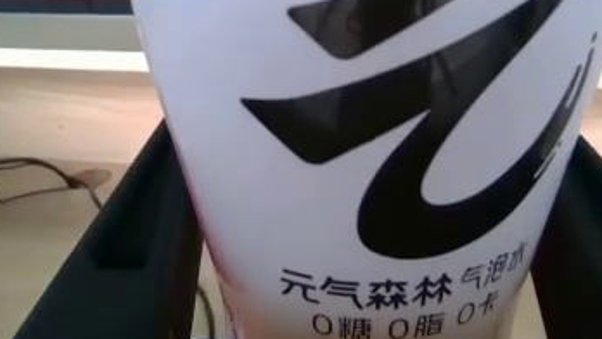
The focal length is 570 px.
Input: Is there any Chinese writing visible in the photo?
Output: Yes, there are Chinese characters printed on the white label.
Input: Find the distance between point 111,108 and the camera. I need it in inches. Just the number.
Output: 26.3
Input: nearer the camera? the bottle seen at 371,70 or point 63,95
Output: bottle seen at 371,70
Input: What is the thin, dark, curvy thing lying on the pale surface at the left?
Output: Cable
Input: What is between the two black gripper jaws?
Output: A white drink container
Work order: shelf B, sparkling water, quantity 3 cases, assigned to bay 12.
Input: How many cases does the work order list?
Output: The work order lists 3 cases.
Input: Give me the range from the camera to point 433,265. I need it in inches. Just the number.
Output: 3.1
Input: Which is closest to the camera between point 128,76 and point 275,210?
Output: point 275,210
